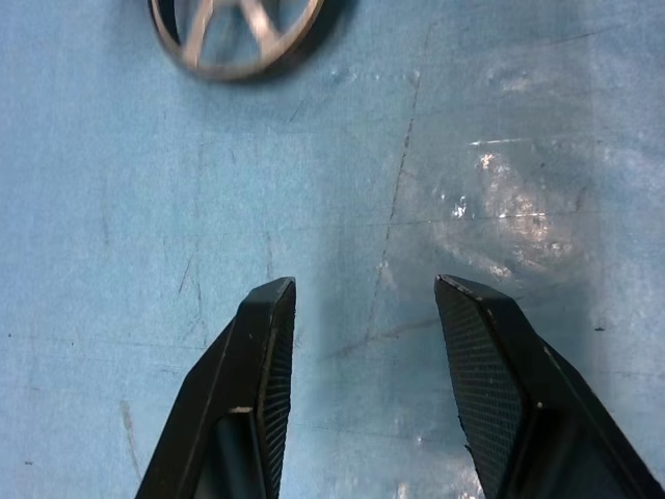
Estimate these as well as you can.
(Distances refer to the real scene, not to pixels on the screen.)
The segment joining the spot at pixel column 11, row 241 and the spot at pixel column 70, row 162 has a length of 2.3 inches.
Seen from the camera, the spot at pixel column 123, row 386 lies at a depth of 7.0 inches.
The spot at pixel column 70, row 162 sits 8.1 inches from the camera.
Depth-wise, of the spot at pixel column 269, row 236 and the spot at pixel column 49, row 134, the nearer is the spot at pixel column 269, row 236.
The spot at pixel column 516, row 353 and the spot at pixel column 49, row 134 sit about 9.6 inches from each other.
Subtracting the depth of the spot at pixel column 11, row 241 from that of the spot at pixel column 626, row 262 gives -4.2 inches.
